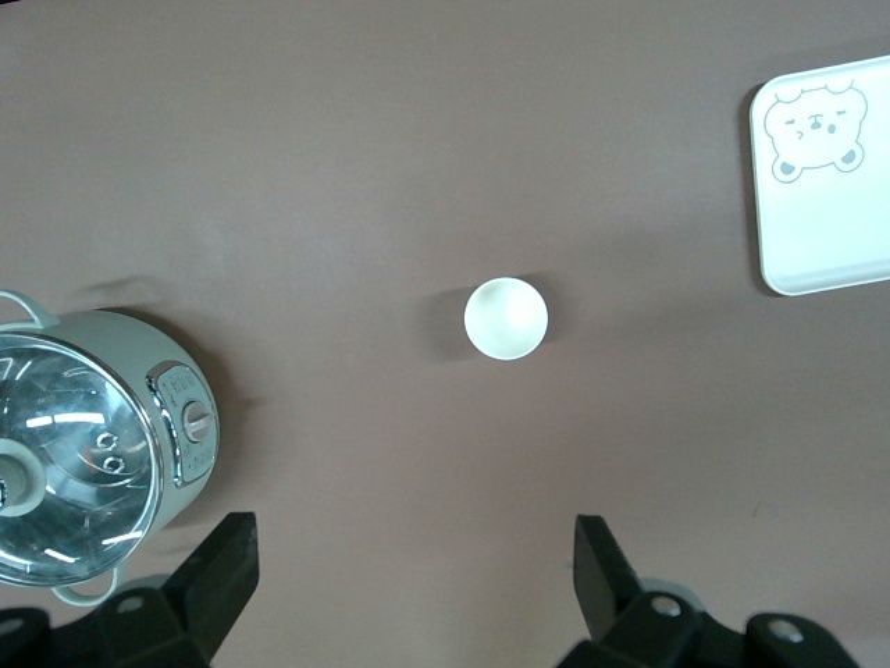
The in-plane displacement between the gripper axis and the small off-white round handleless cup amounts to 64mm right and 53mm up.
Counting only the direction the gripper points, the small off-white round handleless cup is ahead of the jaw tips by 365mm.
